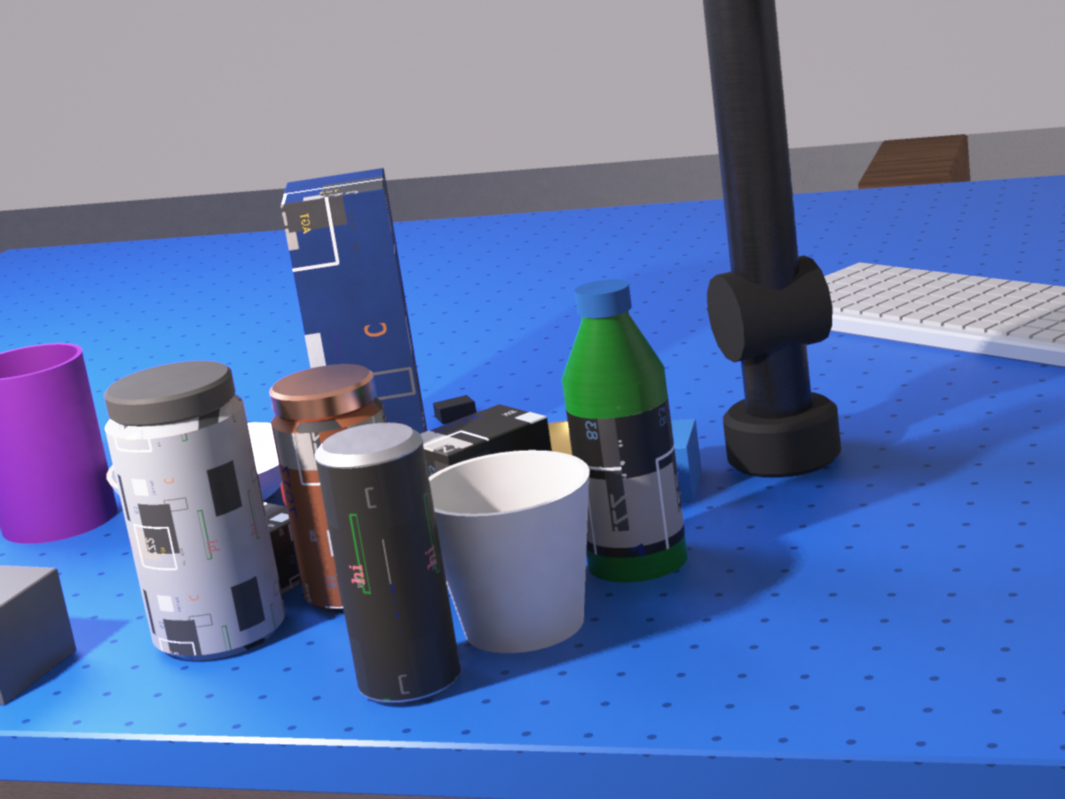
Straight-line distance, the can @ (389, 562) to the jar @ (193, 509): 0.137 metres.
Straight-line distance, the surface at (216, 624) to the surface at (895, 493): 0.404 metres.
Straight-line distance, the bottle @ (623, 440) to the surface at (800, 312): 0.182 metres.
Straight-line distance, the box @ (353, 284) to the surface at (519, 643): 0.329 metres.
